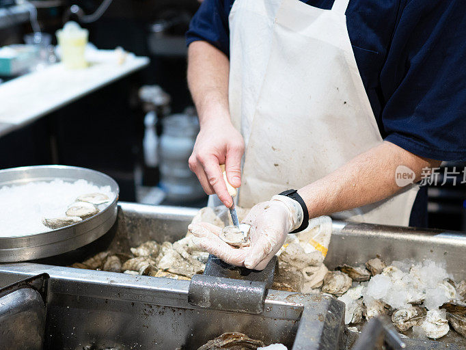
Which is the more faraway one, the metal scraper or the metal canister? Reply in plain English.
The metal canister, it's more distant.
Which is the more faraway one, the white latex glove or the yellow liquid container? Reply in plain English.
The yellow liquid container, it's more distant.
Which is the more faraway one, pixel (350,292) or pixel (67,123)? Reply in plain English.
Pixel (67,123), it's more distant.
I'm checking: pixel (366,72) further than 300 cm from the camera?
No
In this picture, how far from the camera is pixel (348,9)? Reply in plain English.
149 cm, roughly.
